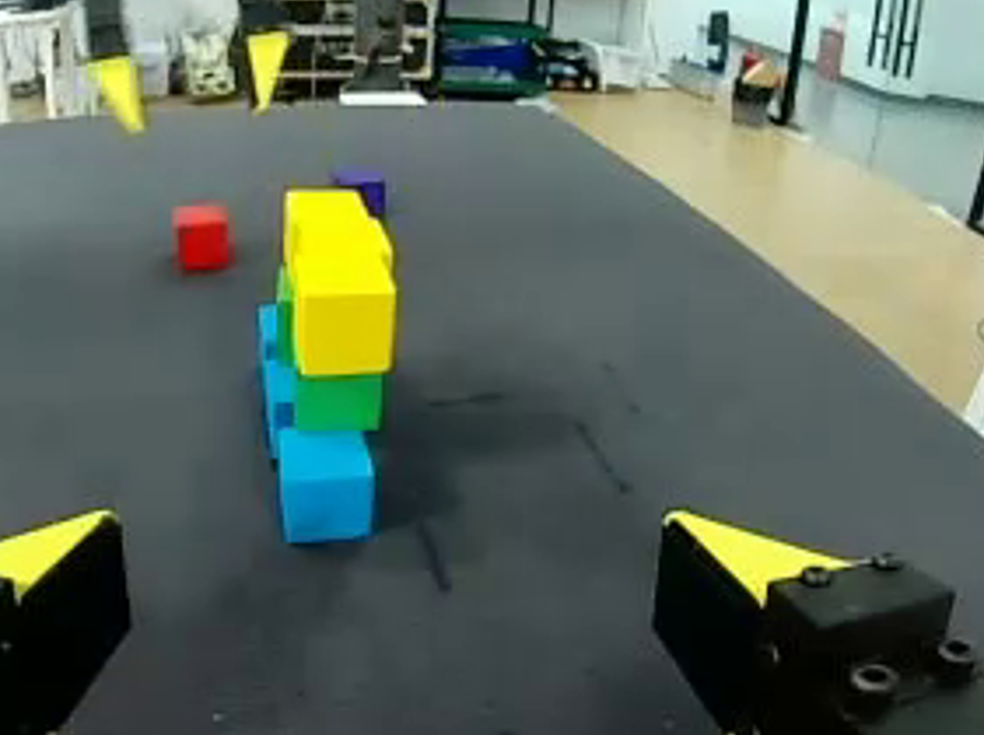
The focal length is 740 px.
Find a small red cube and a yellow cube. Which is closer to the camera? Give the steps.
Small red cube: at (204, 229), depth ≈ 42.1 cm
Yellow cube: at (344, 288), depth ≈ 22.7 cm
Depths: 22.7 < 42.1
Answer: yellow cube
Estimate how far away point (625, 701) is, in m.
0.19
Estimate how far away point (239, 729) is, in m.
0.17
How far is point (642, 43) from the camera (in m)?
4.76
